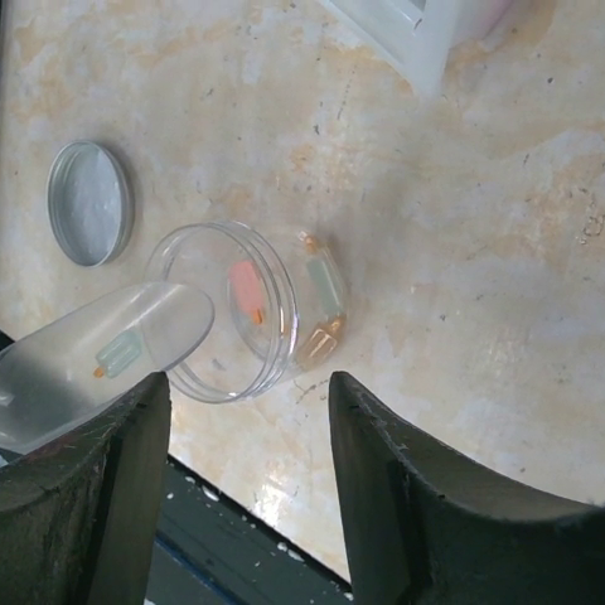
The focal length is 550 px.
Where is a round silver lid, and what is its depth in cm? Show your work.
Location: (91, 202)
Opposite edges: (74, 142), (104, 262)
Size in the image = sqrt((104 - 74)^2 + (262 - 142)^2) = 124 px
Real size ≈ 8.7 cm
Distance = focal length * real size / size in the image = 550 * 8.7 / 124 = 38.6 cm
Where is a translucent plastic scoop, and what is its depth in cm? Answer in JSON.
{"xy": [53, 378], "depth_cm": 23.9}
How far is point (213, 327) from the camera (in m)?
0.326
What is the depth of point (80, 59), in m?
0.368
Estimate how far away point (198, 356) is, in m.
0.339
